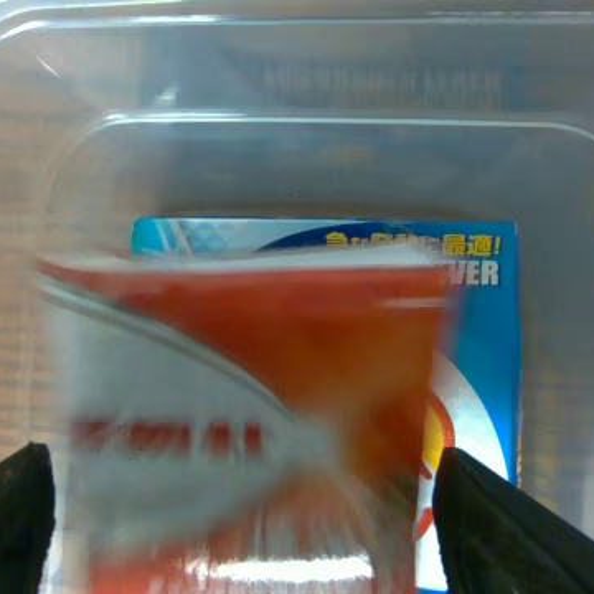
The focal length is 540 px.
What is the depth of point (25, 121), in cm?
18.3
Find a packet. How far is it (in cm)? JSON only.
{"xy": [245, 362], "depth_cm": 10.0}
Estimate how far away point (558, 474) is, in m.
0.162
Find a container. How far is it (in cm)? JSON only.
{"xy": [565, 117], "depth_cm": 16.8}
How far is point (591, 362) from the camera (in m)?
0.163
